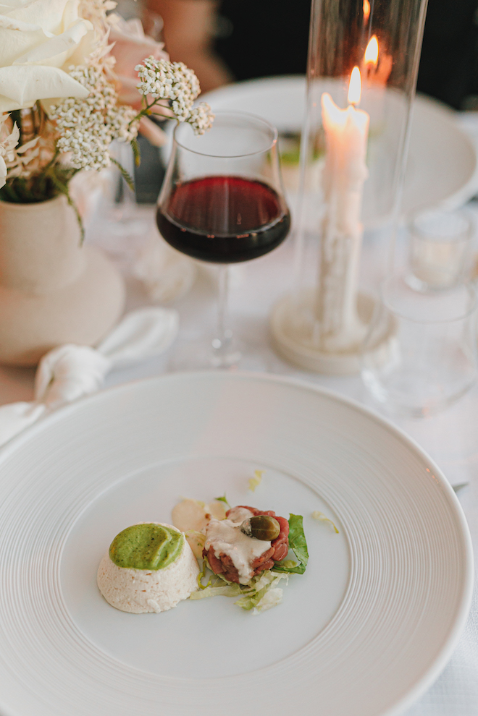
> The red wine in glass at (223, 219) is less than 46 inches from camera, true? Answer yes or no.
Yes.
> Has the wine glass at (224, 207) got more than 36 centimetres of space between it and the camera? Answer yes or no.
Yes.
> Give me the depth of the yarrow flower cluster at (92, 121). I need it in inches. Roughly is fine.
About 24 inches.
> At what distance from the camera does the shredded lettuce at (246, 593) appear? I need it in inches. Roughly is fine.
About 23 inches.
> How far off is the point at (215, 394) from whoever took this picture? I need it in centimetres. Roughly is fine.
About 70 centimetres.
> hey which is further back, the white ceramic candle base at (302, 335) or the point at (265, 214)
The white ceramic candle base at (302, 335).
